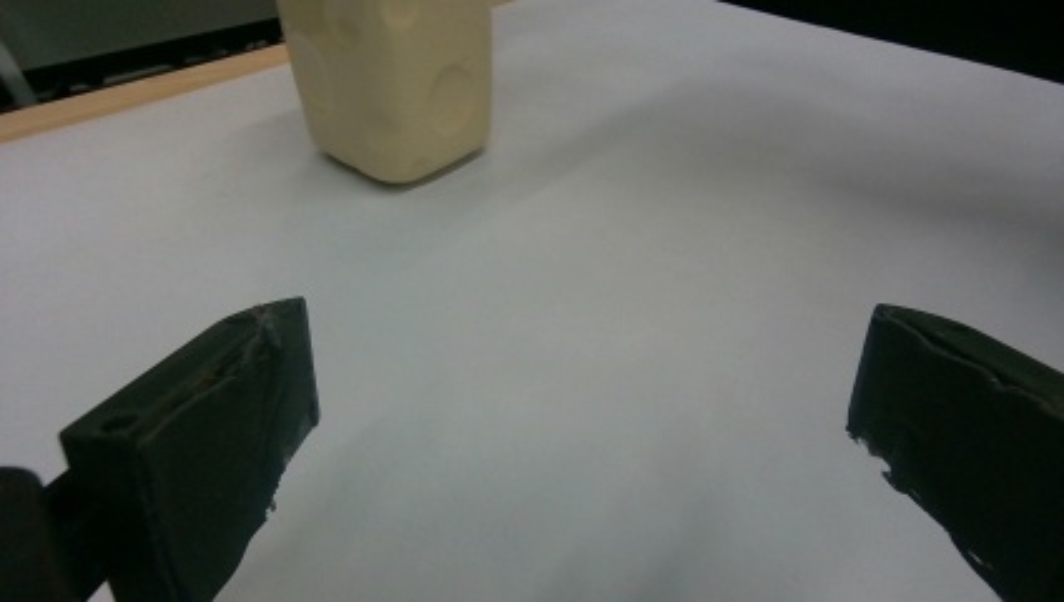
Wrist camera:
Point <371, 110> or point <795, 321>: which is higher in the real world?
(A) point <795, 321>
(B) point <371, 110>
B

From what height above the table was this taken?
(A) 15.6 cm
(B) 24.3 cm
A

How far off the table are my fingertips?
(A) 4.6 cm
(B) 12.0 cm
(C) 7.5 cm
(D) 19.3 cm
C

